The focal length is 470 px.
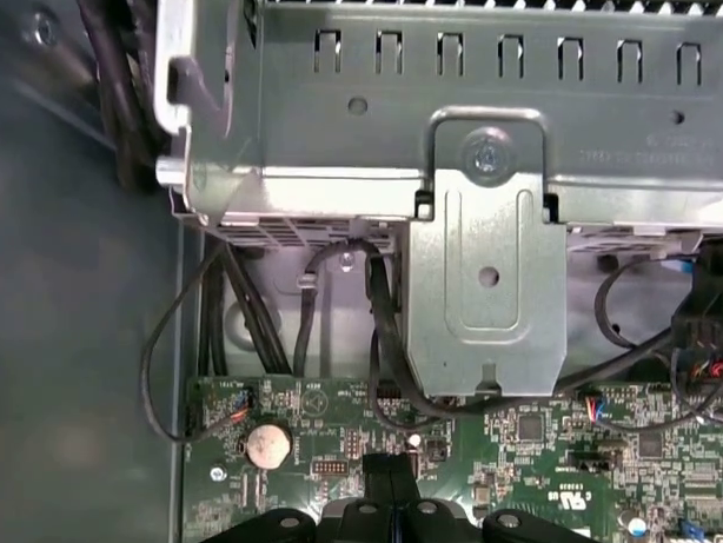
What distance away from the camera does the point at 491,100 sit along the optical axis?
145 millimetres

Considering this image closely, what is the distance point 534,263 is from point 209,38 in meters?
0.11

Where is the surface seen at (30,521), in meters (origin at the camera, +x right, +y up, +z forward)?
(-0.085, -0.064, 0.117)

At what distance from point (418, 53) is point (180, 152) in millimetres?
91

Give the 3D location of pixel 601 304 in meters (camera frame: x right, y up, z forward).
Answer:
(0.109, -0.015, 0.212)

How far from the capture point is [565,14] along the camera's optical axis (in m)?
0.14

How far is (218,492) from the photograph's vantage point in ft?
0.70

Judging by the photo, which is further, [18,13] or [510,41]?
[510,41]

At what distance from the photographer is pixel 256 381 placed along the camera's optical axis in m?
0.22

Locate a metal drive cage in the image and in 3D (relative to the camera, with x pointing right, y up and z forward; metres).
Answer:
(486, 273), at (0.038, -0.001, 0.142)

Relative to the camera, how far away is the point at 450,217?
5.61 inches

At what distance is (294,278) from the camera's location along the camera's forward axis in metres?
0.24

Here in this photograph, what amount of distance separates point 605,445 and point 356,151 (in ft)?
0.60

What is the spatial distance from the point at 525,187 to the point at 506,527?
0.09 meters

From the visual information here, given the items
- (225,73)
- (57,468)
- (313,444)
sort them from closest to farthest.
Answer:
(225,73) → (57,468) → (313,444)

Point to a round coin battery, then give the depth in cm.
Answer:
(269, 442), 21.1 cm

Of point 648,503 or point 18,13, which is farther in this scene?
point 648,503

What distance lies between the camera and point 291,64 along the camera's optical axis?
0.471ft

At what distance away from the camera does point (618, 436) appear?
0.22 metres
